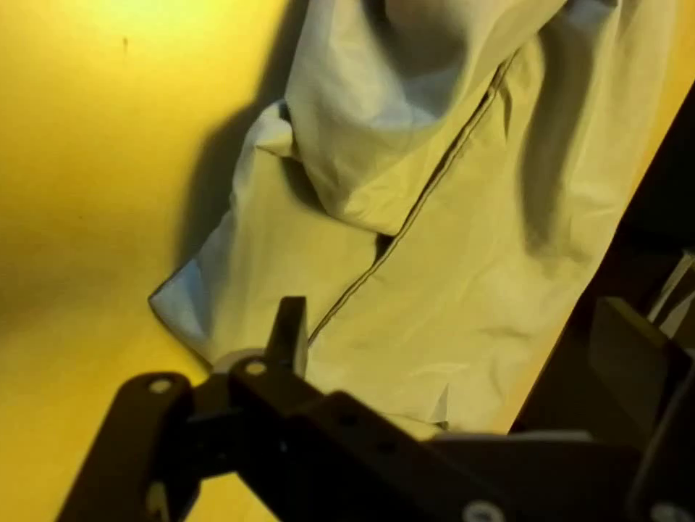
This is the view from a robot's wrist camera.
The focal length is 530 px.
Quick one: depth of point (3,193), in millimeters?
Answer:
182
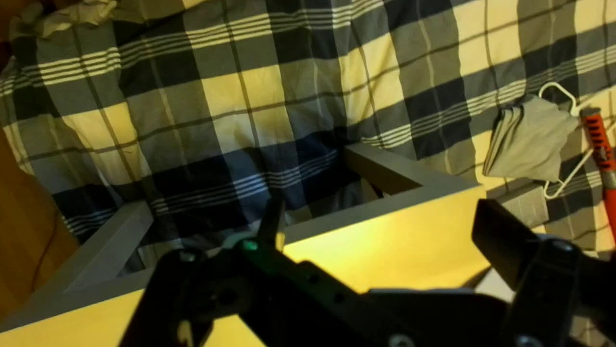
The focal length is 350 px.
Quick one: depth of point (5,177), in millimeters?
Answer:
1151
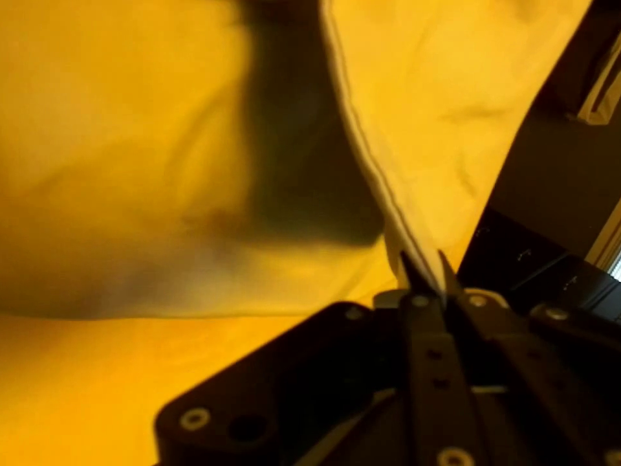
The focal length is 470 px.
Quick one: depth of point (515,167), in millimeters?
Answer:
2605
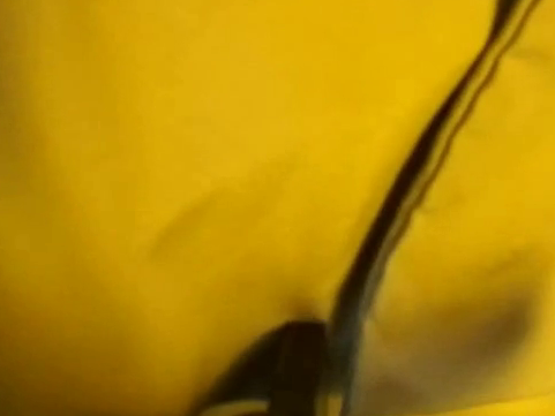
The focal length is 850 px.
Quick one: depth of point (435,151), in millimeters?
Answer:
149
